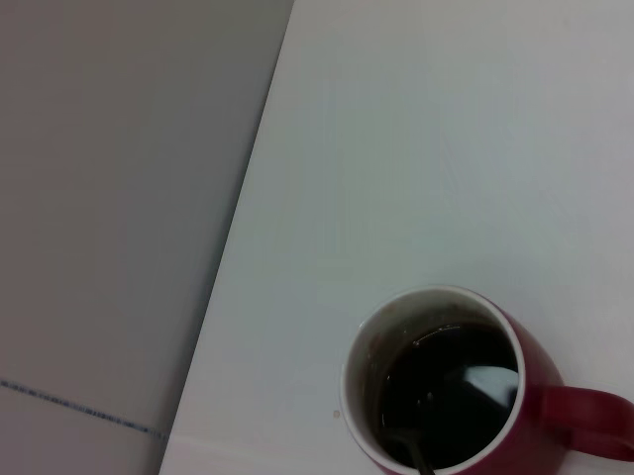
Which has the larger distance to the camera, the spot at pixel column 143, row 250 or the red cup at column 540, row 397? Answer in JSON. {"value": "spot at pixel column 143, row 250"}
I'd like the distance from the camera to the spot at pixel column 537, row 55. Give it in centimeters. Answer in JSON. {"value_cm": 40.5}
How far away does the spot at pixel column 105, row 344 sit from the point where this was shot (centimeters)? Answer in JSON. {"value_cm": 36.6}
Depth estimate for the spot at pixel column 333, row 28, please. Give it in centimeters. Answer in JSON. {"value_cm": 52.7}
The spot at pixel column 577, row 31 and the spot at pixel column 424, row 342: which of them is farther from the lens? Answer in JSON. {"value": "spot at pixel column 577, row 31"}
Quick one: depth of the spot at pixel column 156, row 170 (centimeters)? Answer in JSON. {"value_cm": 41.1}
